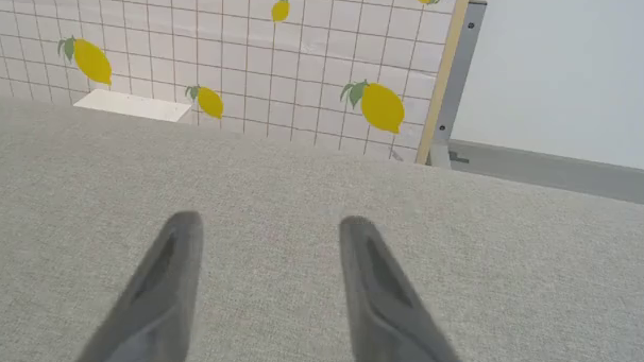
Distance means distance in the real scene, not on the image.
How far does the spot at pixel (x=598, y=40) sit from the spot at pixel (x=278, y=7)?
about 60.1 cm
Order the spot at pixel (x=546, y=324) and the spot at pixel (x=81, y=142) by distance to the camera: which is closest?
the spot at pixel (x=546, y=324)
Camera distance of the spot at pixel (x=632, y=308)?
about 35.9 cm
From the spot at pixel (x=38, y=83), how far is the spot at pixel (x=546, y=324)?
about 109.3 cm
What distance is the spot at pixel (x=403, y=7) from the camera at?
about 89.4 cm
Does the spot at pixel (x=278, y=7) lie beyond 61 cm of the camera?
yes
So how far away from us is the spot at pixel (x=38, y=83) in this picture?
about 107.5 cm
